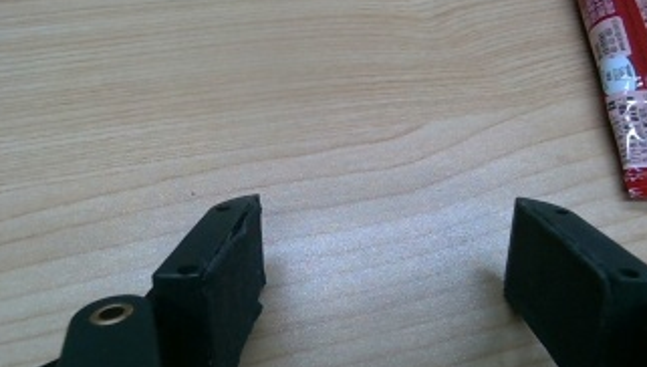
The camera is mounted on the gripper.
point 357,49-point 212,253 closer to camera = point 212,253
point 414,45/point 283,238 farther from lens = point 414,45
depth offset point 7,238 relative to point 123,333 (m) = 0.057
